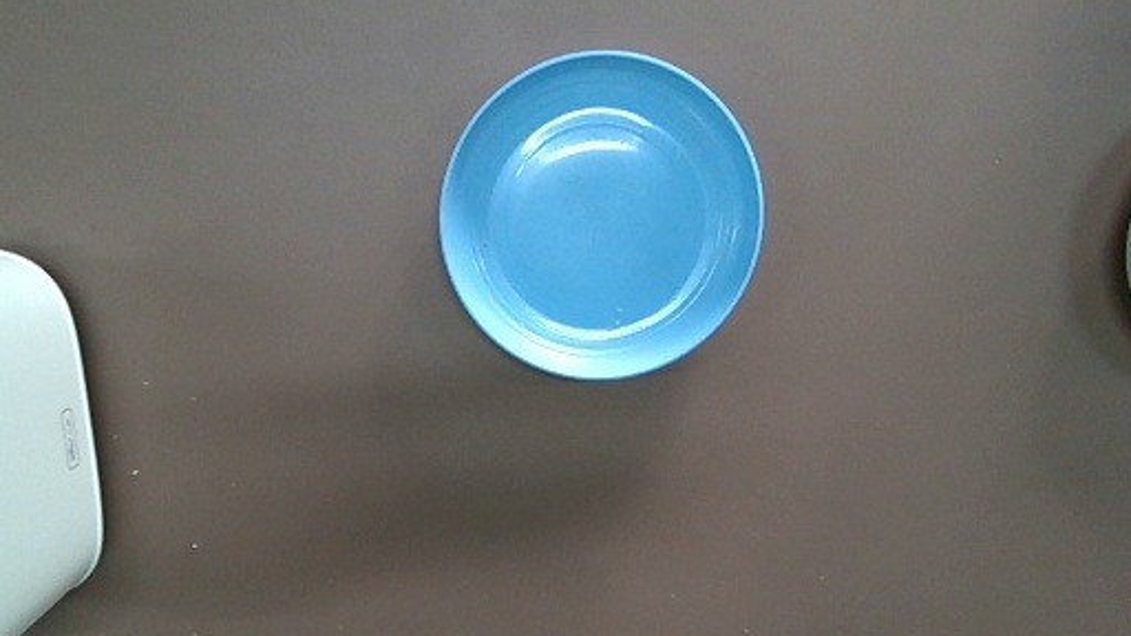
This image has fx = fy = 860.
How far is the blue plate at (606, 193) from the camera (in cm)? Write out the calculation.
True size ≈ 19.7 cm
Opposite edges: (601, 51), (601, 378)
Apparent size = 378 - 51 = 327 px
Depth = focal length × true size / apparent size = 860 × 19.7 / 327 = 51.8 cm
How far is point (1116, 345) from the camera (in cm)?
57.4
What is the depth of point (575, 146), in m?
0.529
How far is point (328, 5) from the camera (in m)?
0.515
